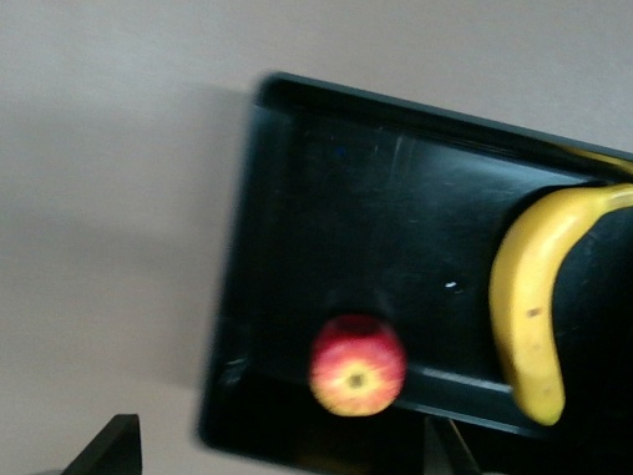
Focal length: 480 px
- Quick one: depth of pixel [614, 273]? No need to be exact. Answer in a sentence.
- The distance between the camera and pixel [614, 273] comes out to 369 mm.
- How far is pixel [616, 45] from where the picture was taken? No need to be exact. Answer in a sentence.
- The camera sees pixel [616, 45] at a depth of 337 mm.
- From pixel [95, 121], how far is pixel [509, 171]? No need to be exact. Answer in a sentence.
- distance from pixel [95, 121] to pixel [509, 171] is roughly 315 mm
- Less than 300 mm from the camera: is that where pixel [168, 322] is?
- Nope.
